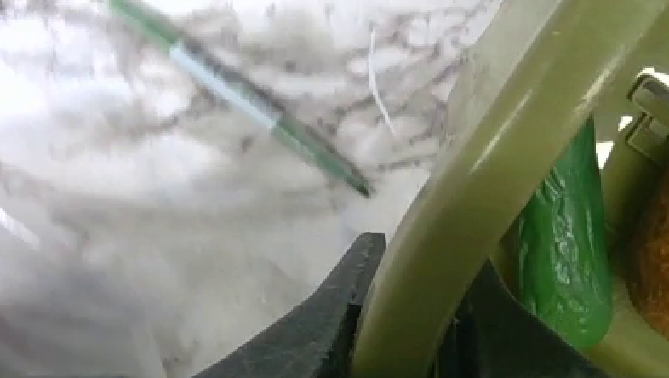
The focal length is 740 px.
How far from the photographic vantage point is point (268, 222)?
31.0 centimetres

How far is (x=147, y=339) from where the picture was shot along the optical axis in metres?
0.339

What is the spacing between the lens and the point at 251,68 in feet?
0.959

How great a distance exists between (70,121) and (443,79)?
0.500 ft

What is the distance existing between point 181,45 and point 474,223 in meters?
0.226

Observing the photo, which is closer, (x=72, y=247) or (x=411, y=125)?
(x=411, y=125)

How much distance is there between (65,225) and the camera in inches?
13.03

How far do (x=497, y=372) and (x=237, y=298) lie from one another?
0.828 feet

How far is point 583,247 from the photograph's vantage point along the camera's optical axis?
201mm

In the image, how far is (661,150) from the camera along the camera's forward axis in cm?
21.5

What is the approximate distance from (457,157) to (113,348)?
0.294 m

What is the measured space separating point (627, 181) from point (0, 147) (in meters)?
0.251

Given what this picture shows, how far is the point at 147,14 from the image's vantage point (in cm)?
29.5

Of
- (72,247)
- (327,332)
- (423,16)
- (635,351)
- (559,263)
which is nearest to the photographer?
(327,332)

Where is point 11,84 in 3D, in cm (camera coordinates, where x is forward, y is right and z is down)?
(31.8, -12.8, -4.3)

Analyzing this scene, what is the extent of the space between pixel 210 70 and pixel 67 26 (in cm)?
6.3

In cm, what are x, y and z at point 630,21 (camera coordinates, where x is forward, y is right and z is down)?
(7.0, 3.0, -1.7)

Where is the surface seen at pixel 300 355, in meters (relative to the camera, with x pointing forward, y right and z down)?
(0.089, -0.004, 0.019)

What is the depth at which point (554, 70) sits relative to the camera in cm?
7.3

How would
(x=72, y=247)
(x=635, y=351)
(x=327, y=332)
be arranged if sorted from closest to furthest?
(x=327, y=332)
(x=635, y=351)
(x=72, y=247)

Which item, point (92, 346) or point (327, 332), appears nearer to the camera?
point (327, 332)

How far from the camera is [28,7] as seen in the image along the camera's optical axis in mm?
307

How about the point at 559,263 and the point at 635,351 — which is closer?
the point at 559,263
